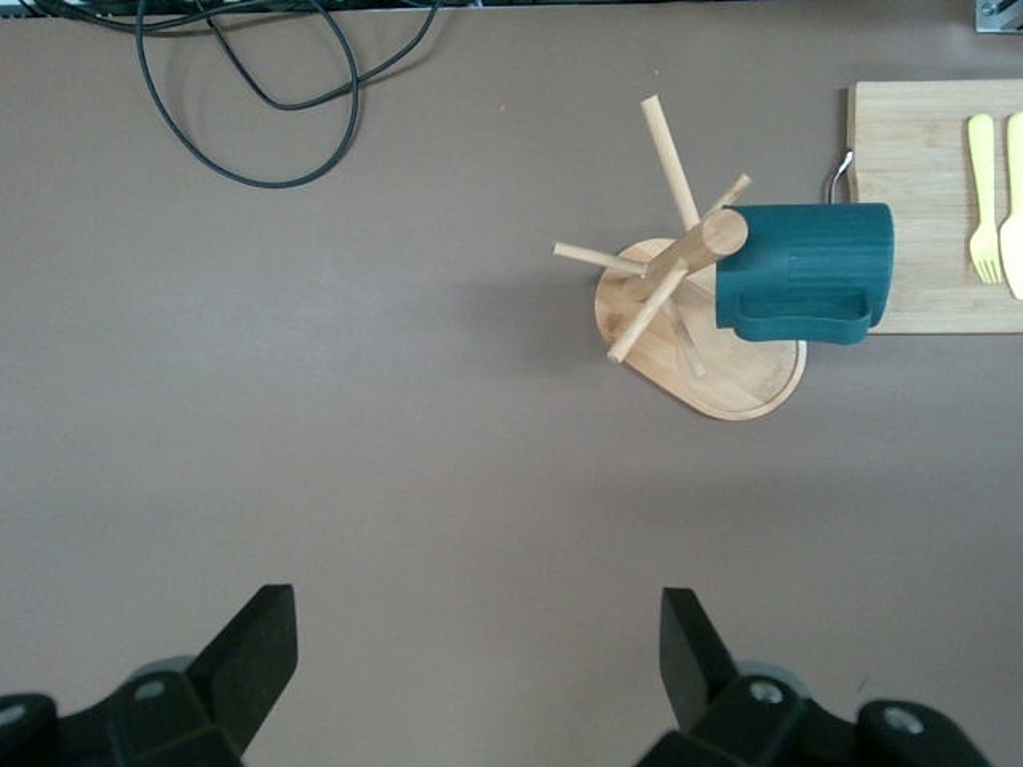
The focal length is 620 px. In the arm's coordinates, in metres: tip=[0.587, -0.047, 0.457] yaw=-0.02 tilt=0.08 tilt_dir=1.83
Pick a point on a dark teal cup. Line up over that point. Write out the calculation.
Dark teal cup: at (808, 278)
Spot straight below the gripper: (518, 448)
Offset right in the image ≈ 0.176 m
Offset up in the image ≈ 0.121 m
Image right, in the arm's axes = (cos(yaw), sin(yaw)) = (cos(-0.02), sin(-0.02)) = (1.000, -0.020)
Image up, in the arm's axes = (-sin(yaw), cos(yaw)) = (0.020, 1.000)
Move = offset right × image right + offset up × image up = 0.176 × (1.000, -0.020) + 0.121 × (0.020, 1.000) = (0.178, 0.117) m
New position = tip + move = (0.587, -0.047) + (0.178, 0.117) = (0.765, 0.070) m
Distance to move = √(0.178² + 0.117²) = 0.213 m
Lined up already (within 0.02 m)? 0.213 ≥ 0.02, so no
